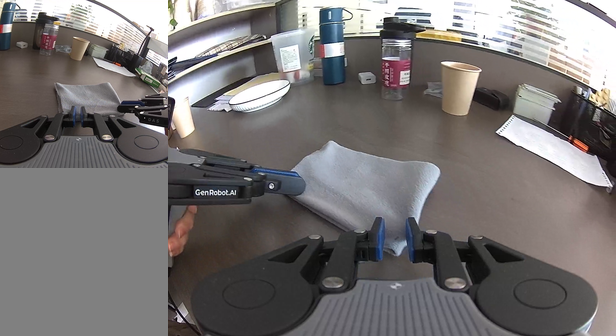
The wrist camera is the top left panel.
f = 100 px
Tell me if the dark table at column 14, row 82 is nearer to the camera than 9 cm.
No
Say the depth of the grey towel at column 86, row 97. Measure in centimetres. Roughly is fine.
21 cm
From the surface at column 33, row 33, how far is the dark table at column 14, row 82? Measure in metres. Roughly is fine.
0.37 m
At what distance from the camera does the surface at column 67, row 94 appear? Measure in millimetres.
199 mm
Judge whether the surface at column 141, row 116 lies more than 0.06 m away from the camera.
Yes
